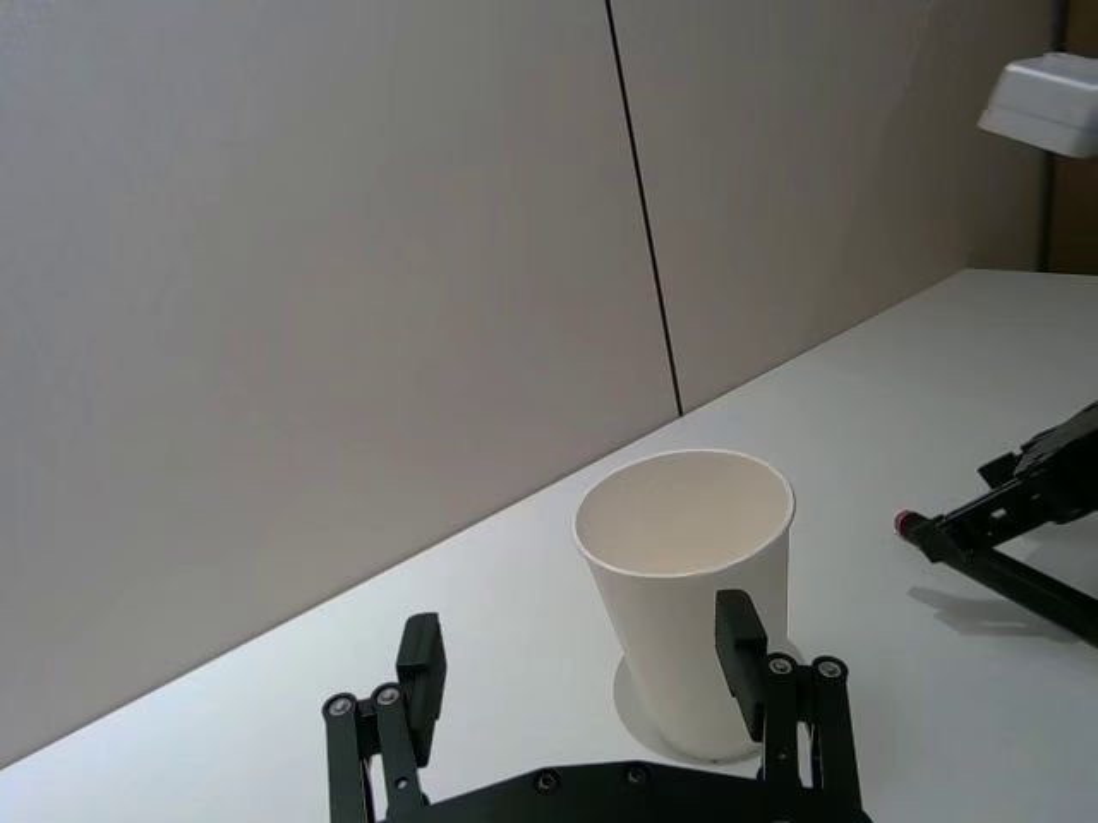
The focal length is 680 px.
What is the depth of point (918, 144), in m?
0.656
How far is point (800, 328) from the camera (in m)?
0.645
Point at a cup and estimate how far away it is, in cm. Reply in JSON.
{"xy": [678, 540], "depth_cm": 31.4}
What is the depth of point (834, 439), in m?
0.503
